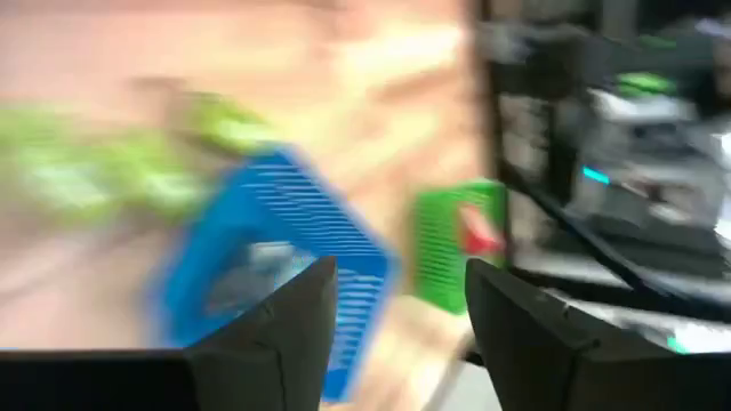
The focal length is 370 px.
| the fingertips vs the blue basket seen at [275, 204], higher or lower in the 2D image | lower |
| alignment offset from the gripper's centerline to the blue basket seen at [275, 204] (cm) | 8.1 left, 3.7 down |
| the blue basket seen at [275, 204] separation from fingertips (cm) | 19.2 |
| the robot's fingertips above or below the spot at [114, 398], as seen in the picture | above |
